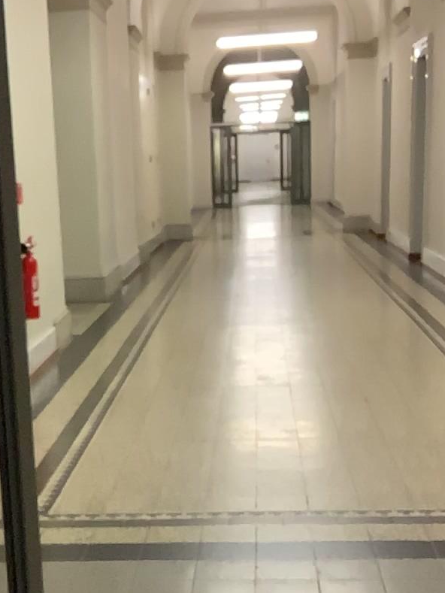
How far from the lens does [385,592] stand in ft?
12.3

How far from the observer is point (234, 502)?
468 centimetres

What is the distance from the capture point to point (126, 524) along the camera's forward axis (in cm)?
440

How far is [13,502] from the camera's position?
9.12 ft

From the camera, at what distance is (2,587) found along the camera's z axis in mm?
3616
